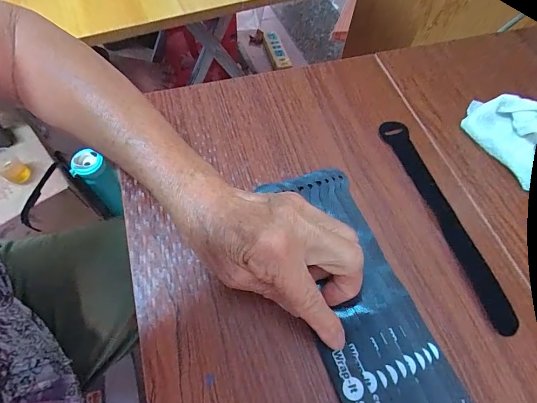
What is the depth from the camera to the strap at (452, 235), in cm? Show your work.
Opposite edges: (387, 121), (514, 334)
True size across the line of sight ~ 21.3 cm
Size in pixels = sqrt((514 - 387)**2 + (334 - 121)**2) = 248 px
Focal length ~ 320 px
Distance from the camera = focal length * true size / size in pixels = 320 * 21.3 / 248 = 27.5 cm
